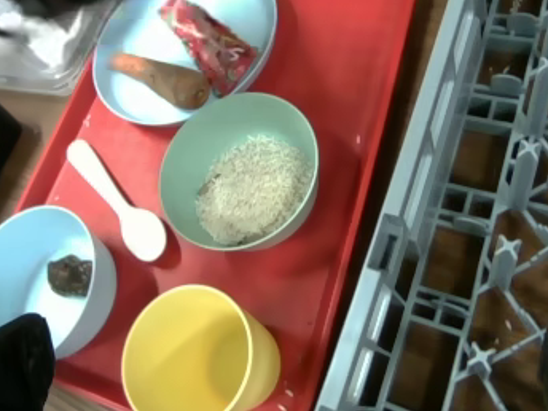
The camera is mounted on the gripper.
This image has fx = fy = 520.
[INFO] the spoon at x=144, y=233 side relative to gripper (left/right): left
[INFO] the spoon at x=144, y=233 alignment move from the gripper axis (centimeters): 12 to the left, then 15 down
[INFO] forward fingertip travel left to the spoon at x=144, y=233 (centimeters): 27
